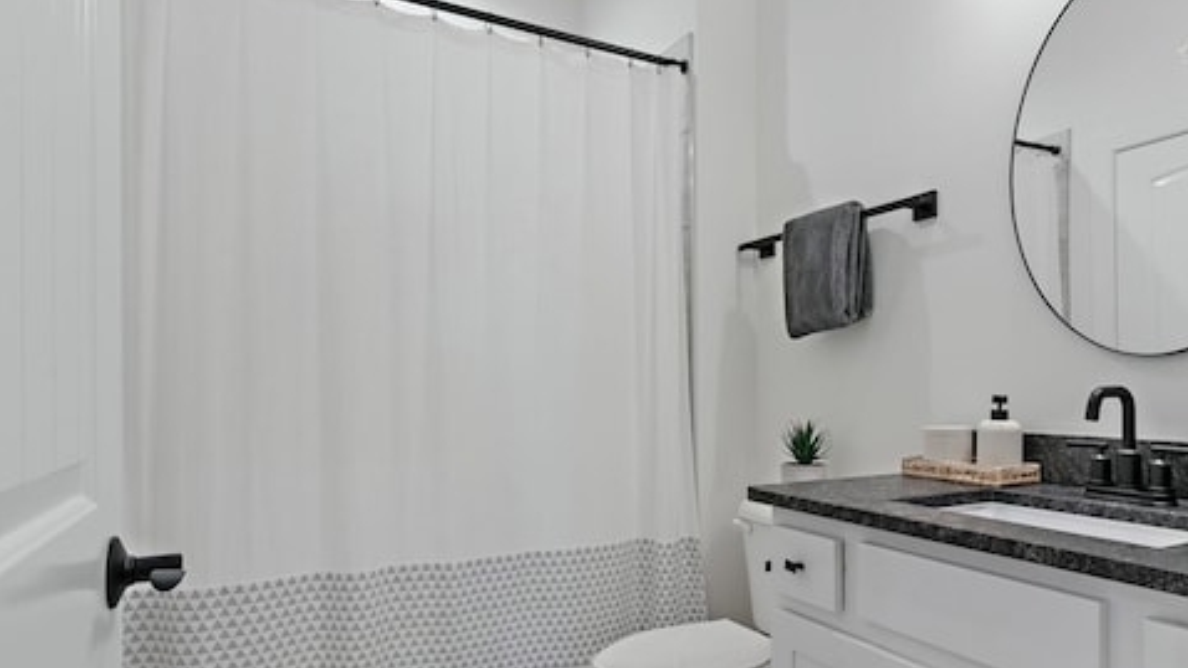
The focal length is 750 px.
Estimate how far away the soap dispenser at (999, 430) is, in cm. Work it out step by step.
Opposite edges: (999, 394), (999, 467)
Real size: about 15.6 cm
Apparent size = 467 - 394 = 73 px
Depth = focal length * real size / apparent size = 750 * 15.6 / 73 = 160.3 cm
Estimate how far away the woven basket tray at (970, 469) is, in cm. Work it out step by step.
Opposite edges: (900, 468), (1041, 475)
Real size: about 29.4 cm
Apparent size = sqrt((1041 - 900)^2 + (475 - 468)^2) = 141 px
Depth = focal length * real size / apparent size = 750 * 29.4 / 141 = 156.4 cm
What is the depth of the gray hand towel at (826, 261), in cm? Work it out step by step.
Opposite edges: (826, 206), (826, 331)
Real size: about 33.2 cm
Apparent size = 331 - 206 = 125 px
Depth = focal length * real size / apparent size = 750 * 33.2 / 125 = 199.2 cm
